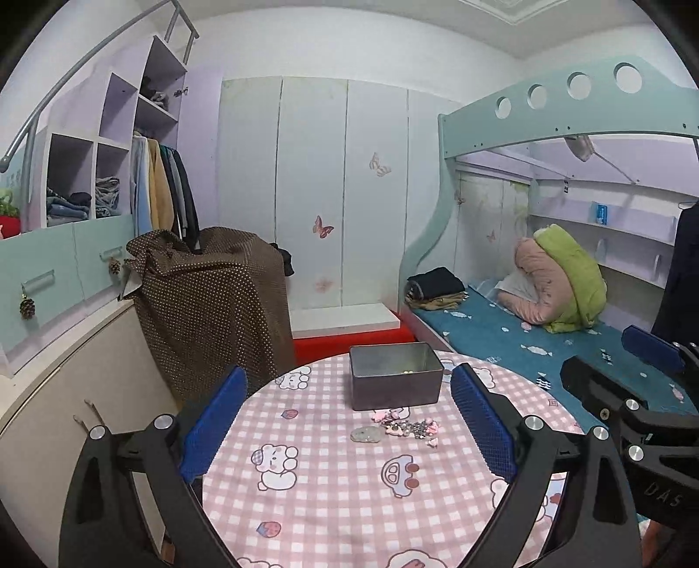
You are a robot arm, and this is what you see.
(1) Determine whether pixel (560, 257) or pixel (342, 374) is closer to the camera.
Solution: Pixel (342, 374)
(2) Can you tell if pixel (426, 275) is more than 300 centimeters away from the camera?
Solution: Nope
(3) How far is it from pixel (398, 304) over to pixel (196, 149)?
Solution: 161 centimeters
(4) Say the depth of pixel (398, 304).
Solution: 181 centimeters
(5) What's the depth to pixel (196, 149)?
Solution: 119 centimeters
(6) How far from the camera would you say pixel (534, 263) is?
Solution: 133 centimeters
(7) Tell me the distance from the viewpoint to pixel (414, 446).
Solution: 32 centimeters
